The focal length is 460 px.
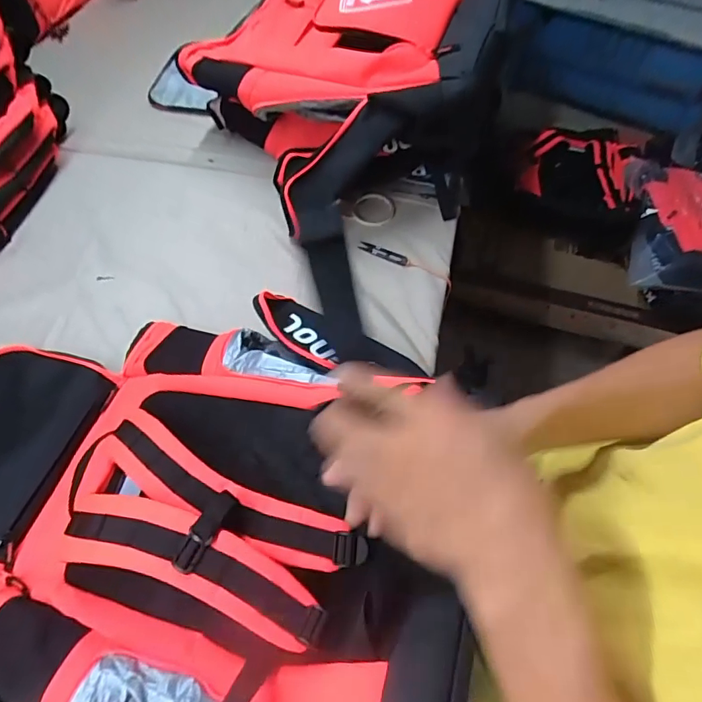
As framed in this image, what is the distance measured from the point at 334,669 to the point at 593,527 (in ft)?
0.819

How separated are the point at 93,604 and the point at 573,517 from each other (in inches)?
21.01

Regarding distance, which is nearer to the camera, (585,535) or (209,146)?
(585,535)

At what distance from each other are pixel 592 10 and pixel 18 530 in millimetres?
2804

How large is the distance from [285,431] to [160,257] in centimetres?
47.2

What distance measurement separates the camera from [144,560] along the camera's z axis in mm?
449

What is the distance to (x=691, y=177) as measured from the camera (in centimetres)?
163.3

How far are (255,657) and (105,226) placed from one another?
79.9 cm

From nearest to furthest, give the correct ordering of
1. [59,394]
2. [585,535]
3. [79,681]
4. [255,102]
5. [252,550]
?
[585,535] → [252,550] → [79,681] → [59,394] → [255,102]

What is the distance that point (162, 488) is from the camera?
514 millimetres

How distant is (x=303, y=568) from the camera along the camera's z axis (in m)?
0.460

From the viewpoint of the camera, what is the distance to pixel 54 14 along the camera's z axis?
1.177m

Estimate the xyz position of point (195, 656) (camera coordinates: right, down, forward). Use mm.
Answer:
(-166, 325, 513)

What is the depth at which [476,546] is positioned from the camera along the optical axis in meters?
0.253

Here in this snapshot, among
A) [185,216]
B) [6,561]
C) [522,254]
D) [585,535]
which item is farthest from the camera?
[522,254]

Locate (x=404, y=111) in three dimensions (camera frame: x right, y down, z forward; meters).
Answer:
(0.089, -0.403, 0.757)

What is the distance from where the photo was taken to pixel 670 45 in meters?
2.015

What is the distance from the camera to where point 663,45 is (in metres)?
2.011

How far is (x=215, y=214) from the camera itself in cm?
93.0

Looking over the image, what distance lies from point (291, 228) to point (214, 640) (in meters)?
0.614

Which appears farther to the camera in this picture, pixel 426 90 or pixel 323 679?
pixel 426 90

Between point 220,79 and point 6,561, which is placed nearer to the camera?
point 6,561

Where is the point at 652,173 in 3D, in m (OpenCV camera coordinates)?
(1.090, -0.644, 1.640)
